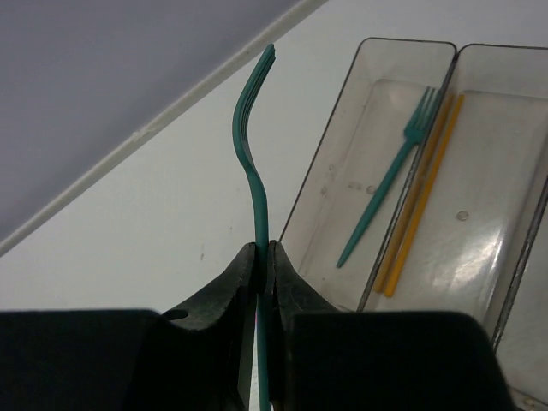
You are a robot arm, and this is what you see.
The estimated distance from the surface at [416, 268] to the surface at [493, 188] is 0.09 m.
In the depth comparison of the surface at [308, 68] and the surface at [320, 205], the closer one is the surface at [320, 205].
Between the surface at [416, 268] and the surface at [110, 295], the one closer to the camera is the surface at [416, 268].
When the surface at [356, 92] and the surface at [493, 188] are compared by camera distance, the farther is the surface at [356, 92].
